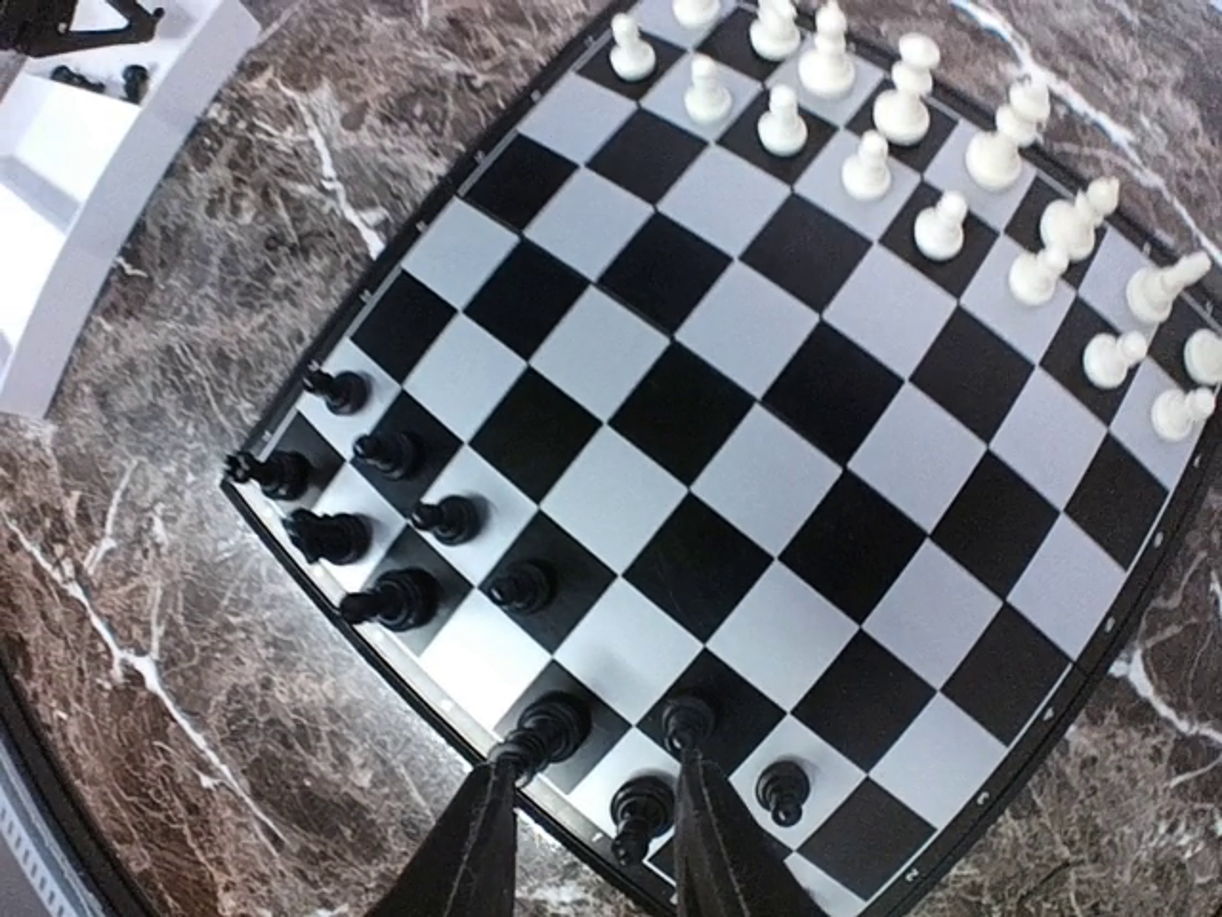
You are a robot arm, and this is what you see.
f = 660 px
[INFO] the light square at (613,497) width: 3.1 cm
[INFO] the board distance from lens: 17.7 cm
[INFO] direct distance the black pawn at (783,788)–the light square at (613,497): 9.7 cm
